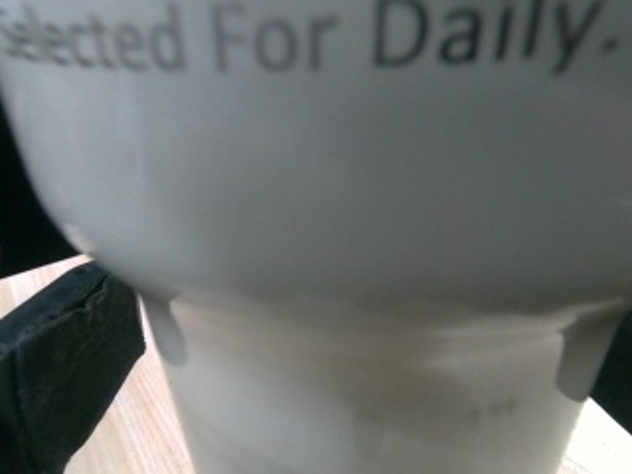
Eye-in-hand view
Operator: Measure the straight-line distance from the spot at (512, 91) to the spot at (64, 330). Measure in millimeters.
Robot: 67 millimetres
Operator: Judge whether the cup @ (362, 198) lies more than 100 millimetres away from the camera.
Robot: No
Operator: For this photo, is the spot at (78, 409) or the spot at (251, 113) closer to the camera?
Robot: The spot at (251, 113)
Operator: Depth-wise, the spot at (64, 330) or the spot at (350, 218): which comes first?
Robot: The spot at (350, 218)
Operator: How far is the spot at (149, 431) from me, looking through this camera (millimeters)?
Robot: 189 millimetres
Operator: Compute the depth of the spot at (218, 50) in camera coordinates. Measure in millimeters.
Robot: 36 millimetres
Operator: what depth is the spot at (512, 91) at
Measure in millimeters.
Robot: 36 millimetres
